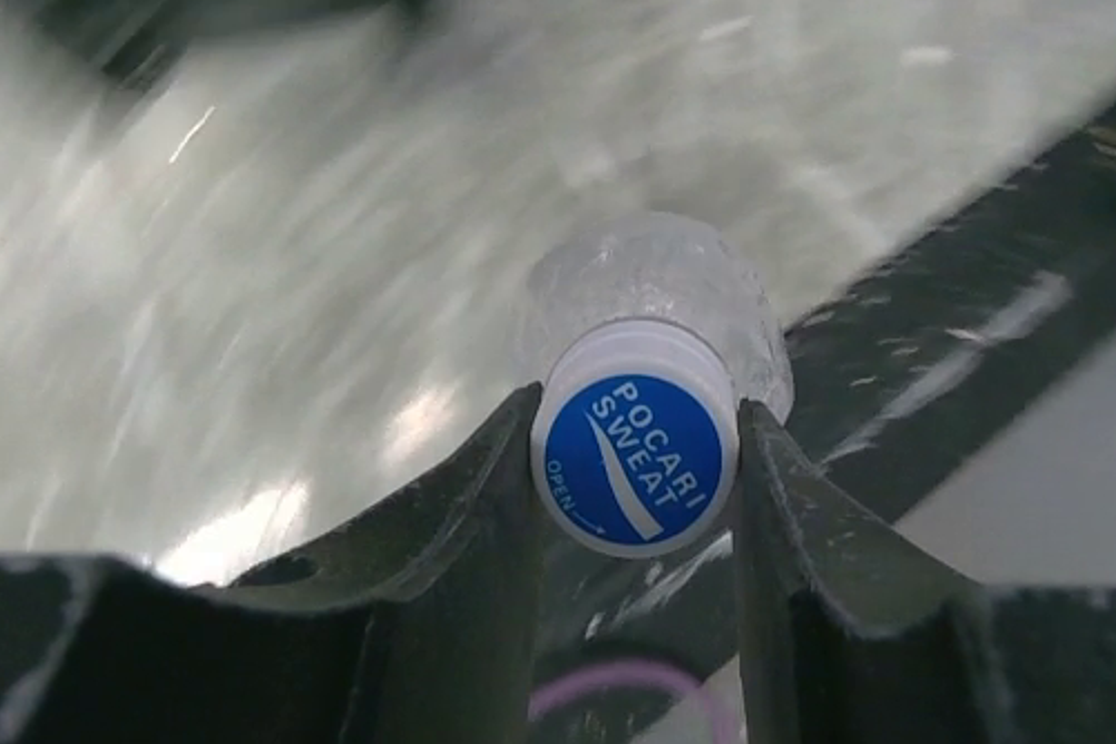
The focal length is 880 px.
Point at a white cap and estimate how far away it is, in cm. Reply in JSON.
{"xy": [633, 431], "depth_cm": 12.3}
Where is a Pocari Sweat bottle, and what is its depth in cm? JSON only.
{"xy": [649, 330], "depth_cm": 12.8}
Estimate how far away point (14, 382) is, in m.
0.31
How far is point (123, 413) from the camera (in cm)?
32.6
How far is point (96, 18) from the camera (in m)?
0.31
